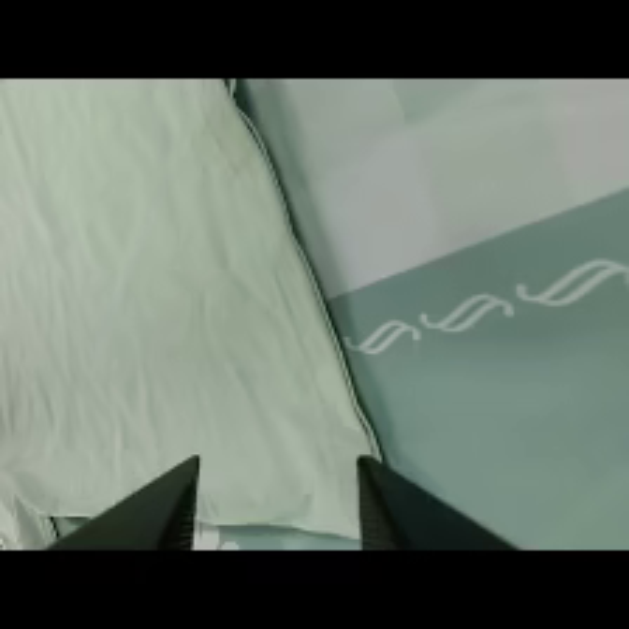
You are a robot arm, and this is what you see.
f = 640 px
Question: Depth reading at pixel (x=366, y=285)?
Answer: 22.9 centimeters

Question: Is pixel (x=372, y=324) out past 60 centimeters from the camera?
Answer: nope

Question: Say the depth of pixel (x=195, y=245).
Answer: 29.2 centimeters

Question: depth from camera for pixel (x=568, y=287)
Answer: 17.8 centimeters

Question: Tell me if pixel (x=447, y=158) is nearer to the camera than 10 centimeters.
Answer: nope

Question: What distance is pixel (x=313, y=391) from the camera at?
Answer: 26.4 centimeters

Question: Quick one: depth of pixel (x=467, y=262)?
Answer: 19.8 centimeters

